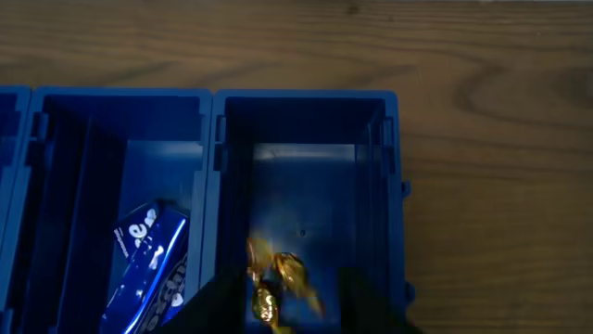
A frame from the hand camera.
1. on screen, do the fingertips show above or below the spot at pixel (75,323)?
The fingertips appear above the spot at pixel (75,323) in the image.
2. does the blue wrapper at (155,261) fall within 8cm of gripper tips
nope
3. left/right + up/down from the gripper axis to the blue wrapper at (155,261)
It's 88mm left and 64mm down.
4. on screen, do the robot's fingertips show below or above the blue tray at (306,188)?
The robot's fingertips appear below the blue tray at (306,188) in the photo.
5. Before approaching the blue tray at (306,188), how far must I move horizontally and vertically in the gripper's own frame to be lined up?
Shift 6mm right and 52mm down.
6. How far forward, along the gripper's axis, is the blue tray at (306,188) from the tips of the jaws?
129mm from the fingertips.
